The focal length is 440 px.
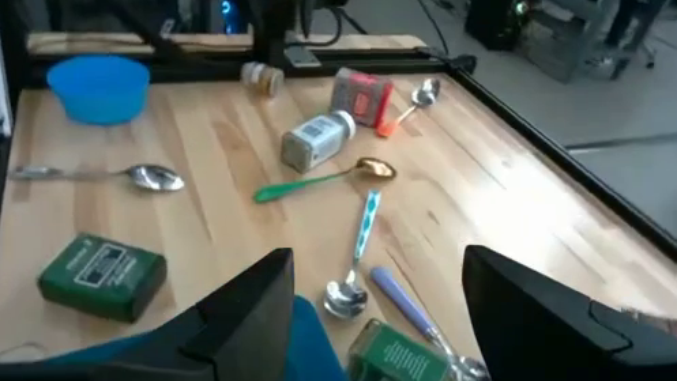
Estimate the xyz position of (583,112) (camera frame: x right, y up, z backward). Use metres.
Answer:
(1.683, 0.537, -2.996)

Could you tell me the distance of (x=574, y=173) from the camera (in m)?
0.668

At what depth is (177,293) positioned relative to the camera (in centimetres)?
40.9

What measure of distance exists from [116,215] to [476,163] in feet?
1.576

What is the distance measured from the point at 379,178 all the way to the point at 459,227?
122 mm

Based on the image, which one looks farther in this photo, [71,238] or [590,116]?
[590,116]

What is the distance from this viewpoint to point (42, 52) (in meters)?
0.681

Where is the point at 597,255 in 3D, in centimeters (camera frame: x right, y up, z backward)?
(32.4, -8.1, -54.4)

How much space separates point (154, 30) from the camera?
25.13 inches

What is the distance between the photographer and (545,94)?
10.201 feet

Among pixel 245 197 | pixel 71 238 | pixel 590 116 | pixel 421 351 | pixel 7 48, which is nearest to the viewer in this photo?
pixel 421 351

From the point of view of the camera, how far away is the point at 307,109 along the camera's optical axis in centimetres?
69.4

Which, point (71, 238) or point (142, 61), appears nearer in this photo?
point (71, 238)

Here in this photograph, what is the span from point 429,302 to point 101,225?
34.4 centimetres

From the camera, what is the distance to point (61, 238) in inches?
17.05

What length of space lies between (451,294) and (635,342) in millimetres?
416

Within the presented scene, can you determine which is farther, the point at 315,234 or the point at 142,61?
the point at 142,61

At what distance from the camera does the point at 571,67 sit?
3.332m

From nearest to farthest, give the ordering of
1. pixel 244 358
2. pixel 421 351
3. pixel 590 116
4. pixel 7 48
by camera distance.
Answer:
pixel 244 358 < pixel 421 351 < pixel 7 48 < pixel 590 116

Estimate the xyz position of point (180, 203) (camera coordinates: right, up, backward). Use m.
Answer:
(-0.175, -0.014, -0.494)

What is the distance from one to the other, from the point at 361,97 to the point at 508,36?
3.404 meters

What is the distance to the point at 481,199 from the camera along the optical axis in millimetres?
590

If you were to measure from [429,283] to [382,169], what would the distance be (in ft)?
0.574
